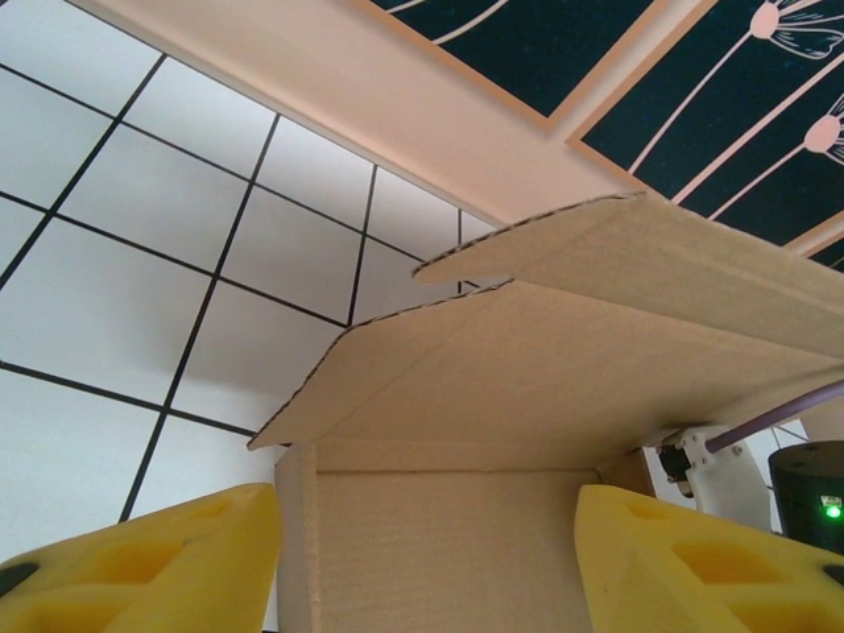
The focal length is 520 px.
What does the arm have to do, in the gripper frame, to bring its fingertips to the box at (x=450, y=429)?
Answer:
Right 0.6 inches; down 4.3 inches; forward 6.4 inches.
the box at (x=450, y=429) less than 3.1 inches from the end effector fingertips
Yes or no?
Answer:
No.
